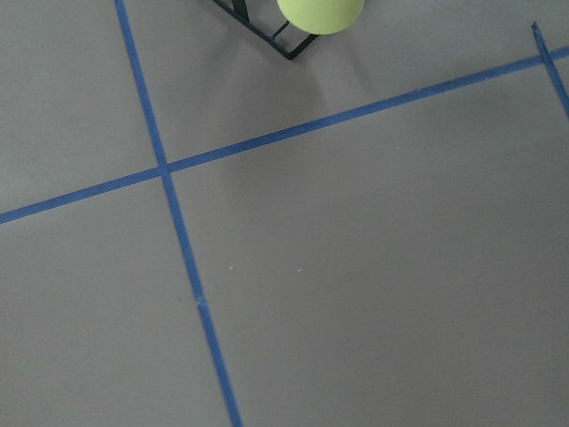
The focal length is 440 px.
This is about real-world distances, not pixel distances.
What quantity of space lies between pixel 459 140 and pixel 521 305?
0.546 ft

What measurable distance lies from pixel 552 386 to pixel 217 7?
19.38 inches

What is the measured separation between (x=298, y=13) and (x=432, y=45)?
0.164 m

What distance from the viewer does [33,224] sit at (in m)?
0.435

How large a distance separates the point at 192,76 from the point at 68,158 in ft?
0.496

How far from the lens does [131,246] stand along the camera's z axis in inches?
16.81

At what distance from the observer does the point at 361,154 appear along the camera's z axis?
0.431m

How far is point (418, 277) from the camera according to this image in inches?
16.17

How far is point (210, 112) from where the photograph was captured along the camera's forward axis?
0.444 m

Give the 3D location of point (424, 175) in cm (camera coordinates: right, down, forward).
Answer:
(13.7, -3.7, 42.5)

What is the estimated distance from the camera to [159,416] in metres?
0.402

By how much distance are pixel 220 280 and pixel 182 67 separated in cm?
22.2

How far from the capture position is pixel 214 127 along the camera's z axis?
442 millimetres

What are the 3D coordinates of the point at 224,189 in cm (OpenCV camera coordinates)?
(-6.0, -2.4, 43.2)

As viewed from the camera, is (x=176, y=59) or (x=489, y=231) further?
(x=176, y=59)

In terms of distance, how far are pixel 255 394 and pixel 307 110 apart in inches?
10.96

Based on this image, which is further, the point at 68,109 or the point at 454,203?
the point at 68,109

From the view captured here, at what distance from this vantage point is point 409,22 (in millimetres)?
450

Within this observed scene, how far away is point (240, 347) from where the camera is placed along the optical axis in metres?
0.408

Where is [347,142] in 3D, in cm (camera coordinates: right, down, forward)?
(6.3, -7.0, 43.3)

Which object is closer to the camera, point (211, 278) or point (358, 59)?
point (211, 278)
